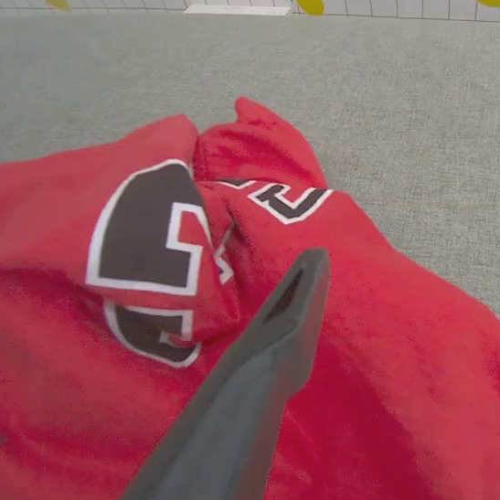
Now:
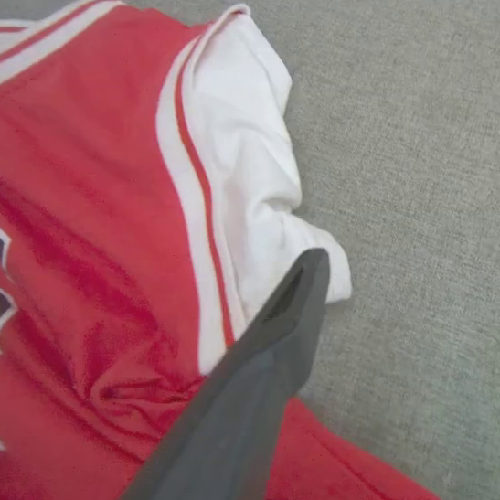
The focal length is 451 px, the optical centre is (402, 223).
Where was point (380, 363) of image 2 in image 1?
hidden
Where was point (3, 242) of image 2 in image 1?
moved
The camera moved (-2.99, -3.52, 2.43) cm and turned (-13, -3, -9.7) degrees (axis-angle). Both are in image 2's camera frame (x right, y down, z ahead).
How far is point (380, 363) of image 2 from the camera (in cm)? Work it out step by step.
In image 1: hidden, so can't triangulate
Depth: about 14.9 cm
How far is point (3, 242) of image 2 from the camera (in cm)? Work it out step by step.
In image 1: it moved, so can't triangulate
Depth: about 15.4 cm
